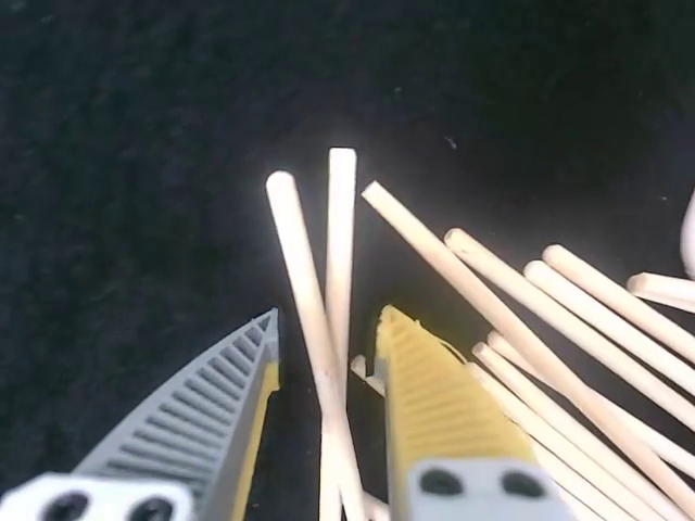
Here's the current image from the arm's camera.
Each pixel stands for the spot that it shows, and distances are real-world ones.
Operator: Give an estimate of the distance between point (682, 409) and point (631, 22).
Robot: approximately 9.7cm
Operator: Give an estimate of the distance between point (502, 48) and point (173, 21).
Robot: approximately 6.8cm
Operator: Give an estimate of the distance between point (427, 287) and point (262, 187).
Robot: approximately 4.5cm
Operator: At what distance from the camera does point (631, 22) appear?
Robot: approximately 10.4cm
Operator: Does the gap between the lens and point (427, 287) exceed 20cm?
Robot: no
Operator: When you look at this picture and think about how far things are from the camera, which would you say is nearer, point (682, 409) or point (331, 109)?
Robot: point (331, 109)
Operator: How much distance separates the camera from point (173, 21)?
Robot: approximately 10.0cm
Operator: Are the camera and point (262, 187) less than 5cm apart?
Robot: no
